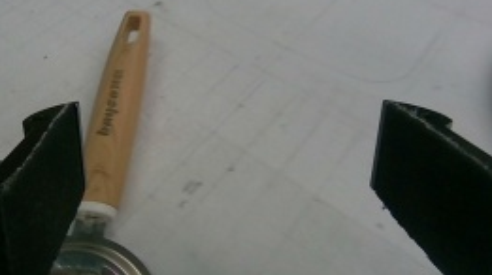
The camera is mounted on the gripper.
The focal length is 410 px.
* **breadth of the handle:** 2.1 centimeters
* **distance camera to the handle:** 19.8 centimeters
